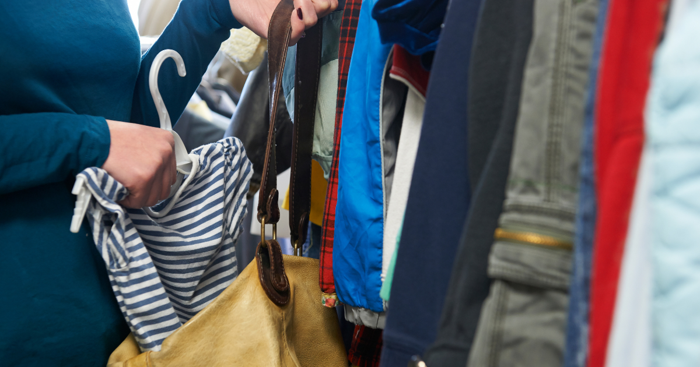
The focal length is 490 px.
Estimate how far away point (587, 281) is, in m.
0.30
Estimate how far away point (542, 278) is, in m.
0.31
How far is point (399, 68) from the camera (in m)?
0.52
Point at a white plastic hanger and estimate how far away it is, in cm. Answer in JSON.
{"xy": [164, 125], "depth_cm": 61.0}
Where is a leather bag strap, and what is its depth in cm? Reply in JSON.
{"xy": [304, 133], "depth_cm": 70.8}
